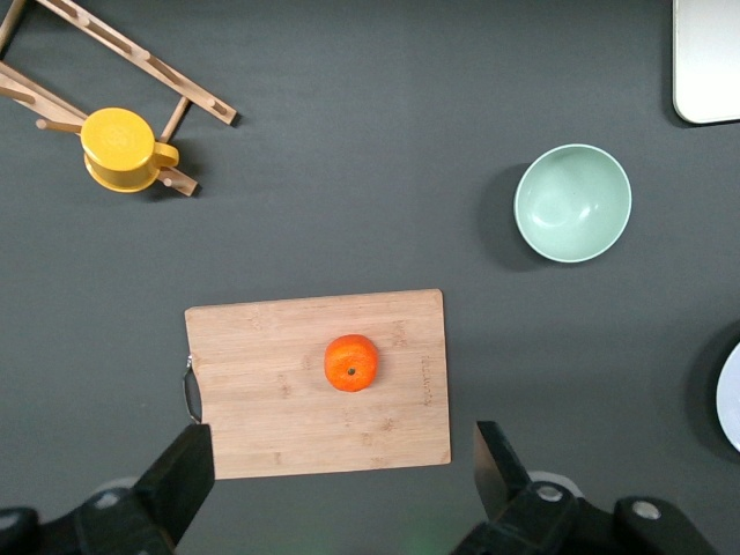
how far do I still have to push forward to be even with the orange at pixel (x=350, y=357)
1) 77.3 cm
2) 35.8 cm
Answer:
2
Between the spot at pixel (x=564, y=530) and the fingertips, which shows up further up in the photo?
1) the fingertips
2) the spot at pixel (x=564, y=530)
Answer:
1
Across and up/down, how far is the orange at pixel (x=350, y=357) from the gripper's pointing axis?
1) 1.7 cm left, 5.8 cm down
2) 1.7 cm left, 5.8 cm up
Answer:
1
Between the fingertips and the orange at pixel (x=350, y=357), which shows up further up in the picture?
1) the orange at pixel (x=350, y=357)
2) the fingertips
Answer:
1
